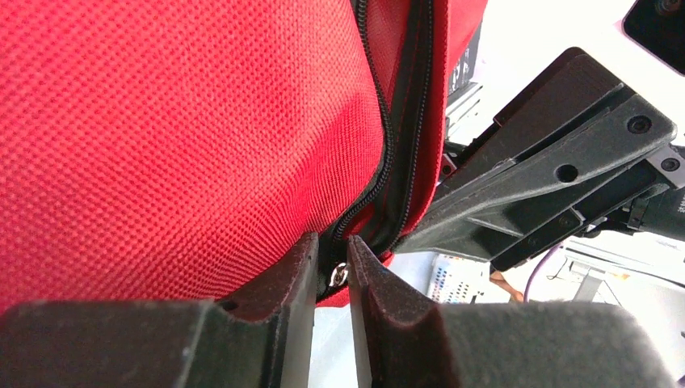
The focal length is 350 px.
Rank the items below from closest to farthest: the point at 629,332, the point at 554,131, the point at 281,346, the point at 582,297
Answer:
1. the point at 629,332
2. the point at 281,346
3. the point at 554,131
4. the point at 582,297

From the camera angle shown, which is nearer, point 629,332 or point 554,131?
point 629,332

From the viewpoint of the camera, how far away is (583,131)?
15.0 cm

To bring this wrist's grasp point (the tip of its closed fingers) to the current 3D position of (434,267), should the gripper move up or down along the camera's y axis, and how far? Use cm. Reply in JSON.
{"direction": "down", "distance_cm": 14.6}

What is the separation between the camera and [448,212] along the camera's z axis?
148 millimetres

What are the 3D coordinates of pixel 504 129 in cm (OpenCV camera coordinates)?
(7.9, -3.2, 16.2)

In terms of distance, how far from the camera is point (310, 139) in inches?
4.43

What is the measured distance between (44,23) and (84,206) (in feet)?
0.123

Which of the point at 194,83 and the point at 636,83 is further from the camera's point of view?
the point at 636,83

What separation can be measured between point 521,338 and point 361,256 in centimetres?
8.0

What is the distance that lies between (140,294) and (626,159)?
0.184 m

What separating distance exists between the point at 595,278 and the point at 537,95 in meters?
0.769

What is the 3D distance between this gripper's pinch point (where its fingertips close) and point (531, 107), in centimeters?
11.1

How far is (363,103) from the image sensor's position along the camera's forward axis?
123mm

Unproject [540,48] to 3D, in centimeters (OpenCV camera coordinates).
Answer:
(36.8, -26.7, 62.0)

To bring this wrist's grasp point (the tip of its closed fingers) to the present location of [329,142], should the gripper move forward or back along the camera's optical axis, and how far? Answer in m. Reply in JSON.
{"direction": "back", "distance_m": 0.030}

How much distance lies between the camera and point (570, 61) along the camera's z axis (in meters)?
0.157

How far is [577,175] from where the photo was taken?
147 mm

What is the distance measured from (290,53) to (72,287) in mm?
81

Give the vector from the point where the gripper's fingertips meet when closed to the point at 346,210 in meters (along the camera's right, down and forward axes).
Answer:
(0.007, -0.012, -0.008)

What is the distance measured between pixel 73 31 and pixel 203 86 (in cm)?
2.7

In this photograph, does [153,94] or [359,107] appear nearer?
[153,94]

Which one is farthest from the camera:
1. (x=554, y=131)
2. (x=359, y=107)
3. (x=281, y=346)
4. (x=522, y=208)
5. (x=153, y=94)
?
(x=522, y=208)

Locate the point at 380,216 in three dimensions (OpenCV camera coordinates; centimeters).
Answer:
(1.9, 0.8, 14.7)

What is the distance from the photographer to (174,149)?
8.7 cm

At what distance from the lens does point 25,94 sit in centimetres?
6.8

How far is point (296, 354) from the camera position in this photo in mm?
77
